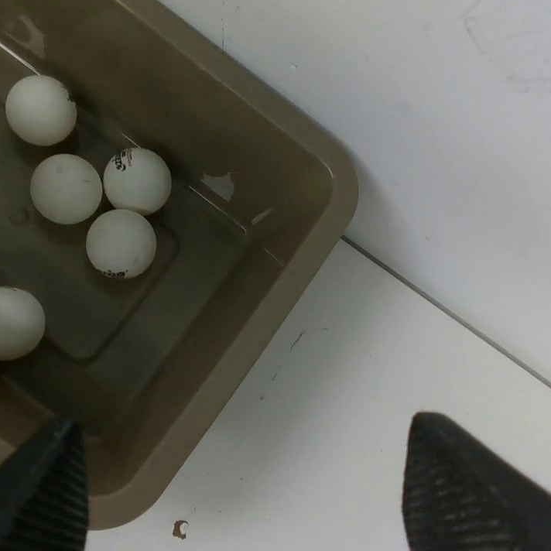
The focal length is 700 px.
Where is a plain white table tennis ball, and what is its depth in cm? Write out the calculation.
Pixel: (4, 321)
Edge pixels: (5, 287), (5, 360)
Apparent size = 360 - 287 = 73 px
Actual size ≈ 3.9 cm
Depth = focal length * actual size / apparent size = 700 * 3.9 / 73 = 37.4 cm
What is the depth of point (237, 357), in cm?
33.4
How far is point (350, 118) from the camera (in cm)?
36.5
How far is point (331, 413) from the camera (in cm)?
43.0
